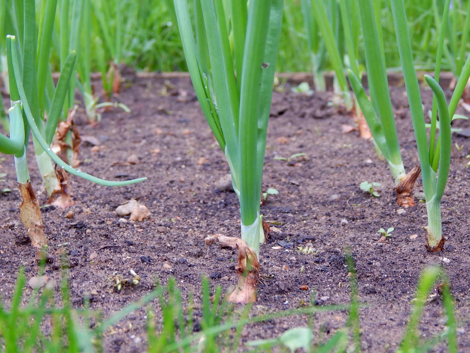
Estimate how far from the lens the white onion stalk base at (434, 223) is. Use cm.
52.7 centimetres.
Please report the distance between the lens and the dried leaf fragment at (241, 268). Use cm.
48.6 centimetres.
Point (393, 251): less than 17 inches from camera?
No.
